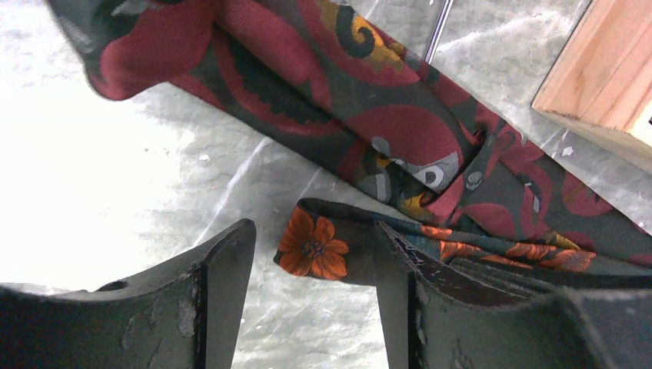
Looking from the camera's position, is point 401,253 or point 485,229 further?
point 485,229

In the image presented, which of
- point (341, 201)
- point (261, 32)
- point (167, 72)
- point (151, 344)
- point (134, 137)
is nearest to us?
point (151, 344)

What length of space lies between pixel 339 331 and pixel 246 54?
0.163 metres

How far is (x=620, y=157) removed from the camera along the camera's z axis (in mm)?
206

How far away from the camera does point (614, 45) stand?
0.141 metres

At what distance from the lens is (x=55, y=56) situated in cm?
11.2

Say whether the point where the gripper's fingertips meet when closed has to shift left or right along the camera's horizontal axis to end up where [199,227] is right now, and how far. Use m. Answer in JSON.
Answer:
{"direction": "left", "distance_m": 0.051}

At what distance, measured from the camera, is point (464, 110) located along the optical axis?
0.147 metres

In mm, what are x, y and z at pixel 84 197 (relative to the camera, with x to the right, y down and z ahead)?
(-97, 5, 132)

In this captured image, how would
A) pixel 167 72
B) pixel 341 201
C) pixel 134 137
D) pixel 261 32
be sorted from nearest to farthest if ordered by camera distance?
pixel 167 72 < pixel 261 32 < pixel 134 137 < pixel 341 201

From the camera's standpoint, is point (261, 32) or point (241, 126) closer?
point (261, 32)

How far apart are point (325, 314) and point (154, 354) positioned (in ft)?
0.453

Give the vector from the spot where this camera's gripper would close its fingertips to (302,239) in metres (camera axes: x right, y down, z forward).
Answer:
(-0.005, 0.008, 0.009)

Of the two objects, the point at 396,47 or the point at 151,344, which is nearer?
the point at 151,344

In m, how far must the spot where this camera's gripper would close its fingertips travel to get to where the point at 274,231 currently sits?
0.023

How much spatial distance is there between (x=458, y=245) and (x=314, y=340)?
0.333ft

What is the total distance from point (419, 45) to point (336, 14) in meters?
0.048

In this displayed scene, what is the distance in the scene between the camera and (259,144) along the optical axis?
0.143 metres

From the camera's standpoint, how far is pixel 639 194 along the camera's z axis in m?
0.225

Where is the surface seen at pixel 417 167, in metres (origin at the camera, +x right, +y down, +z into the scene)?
(0.041, -0.009, 0.145)

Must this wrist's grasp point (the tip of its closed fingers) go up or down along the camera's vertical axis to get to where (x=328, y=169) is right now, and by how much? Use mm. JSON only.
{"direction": "up", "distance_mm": 25}

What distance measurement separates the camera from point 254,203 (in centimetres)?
15.3

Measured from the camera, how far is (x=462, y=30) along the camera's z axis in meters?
0.146

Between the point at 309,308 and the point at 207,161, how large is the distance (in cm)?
10.1

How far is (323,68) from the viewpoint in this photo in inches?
4.57

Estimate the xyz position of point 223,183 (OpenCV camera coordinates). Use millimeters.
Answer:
(-45, -1, 145)

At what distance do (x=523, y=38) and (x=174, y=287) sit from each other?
0.582ft
